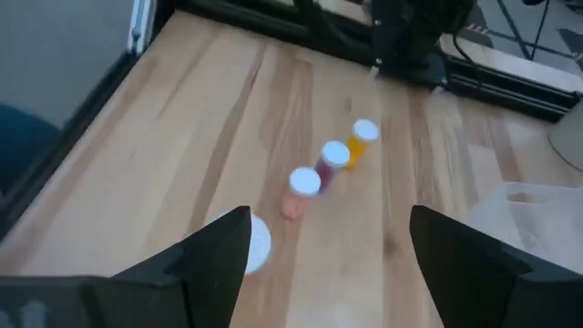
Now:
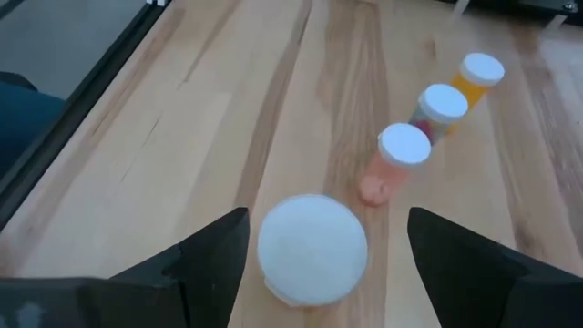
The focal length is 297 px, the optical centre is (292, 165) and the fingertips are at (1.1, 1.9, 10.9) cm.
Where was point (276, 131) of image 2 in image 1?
[226, 162]
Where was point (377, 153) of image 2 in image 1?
[288, 186]
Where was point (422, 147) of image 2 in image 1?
[315, 184]
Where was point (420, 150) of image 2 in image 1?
[314, 187]
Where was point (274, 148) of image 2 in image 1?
[223, 175]
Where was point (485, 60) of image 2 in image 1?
[368, 126]
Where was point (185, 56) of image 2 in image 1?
[158, 97]
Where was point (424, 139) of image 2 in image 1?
[318, 180]
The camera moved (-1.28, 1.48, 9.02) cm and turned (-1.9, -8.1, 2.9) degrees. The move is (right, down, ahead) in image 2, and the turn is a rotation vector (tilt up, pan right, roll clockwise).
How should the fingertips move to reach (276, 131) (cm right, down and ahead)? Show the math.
Same point in image 1: (226, 162)
Lens distortion: small
Corrected for the turn = (226, 162) rotated by (1.9, 8.1, -2.9) degrees = (269, 155)
Parallax in y = 155 - 131 = 24 px
Pixels from centre = 155 - 165 = -10 px
Depth = (focal length * move down - pixels from centre * move ahead) / parallax = (297 * 1.48 - (-10) * 9.02) / 24 = (439.56 - (-90.2)) / 24 = 529.76 / 24 = 22.1 cm
Right of the camera = (x - centre x) * depth / focal length = (276 - 292) * 22.1 / 297 = -1.2 cm
Down from the camera = (y - centre y) * depth / focal length = (131 - 165) * 22.1 / 297 = -2.5 cm
Offset = (right, down, depth) - fingertips = (-1.2, -2.5, 22.1) - (1.1, 1.9, 10.9) = (-2.3, -4.4, 11.2) cm
Between the fingers? no
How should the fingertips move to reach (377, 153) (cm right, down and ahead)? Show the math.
Same point in image 1: (288, 186)
Lens distortion: small
Corrected for the turn = (288, 186) rotated by (1.9, 8.1, -2.9) degrees = (331, 175)
Parallax in x = 331 - 377 = -46 px
Pixels from centre = 331 - 292 = 39 px
Depth = (focal length * move right - pixels from centre * move ahead) / parallax = (297 * (-1.28) - 39 * 9.02) / (-46) = (-380.16 - 351.78) / (-46) = -731.94 / (-46) = 15.9 cm
Right of the camera = (x - centre x) * depth / focal length = (377 - 292) * 15.9 / 297 = 4.6 cm
Down from the camera = (y - centre y) * depth / focal length = (153 - 165) * 15.9 / 297 = -0.6 cm
Offset = (right, down, depth) - fingertips = (4.6, -0.6, 15.9) - (1.1, 1.9, 10.9) = (3.5, -2.5, 5.0) cm
Between the fingers? no
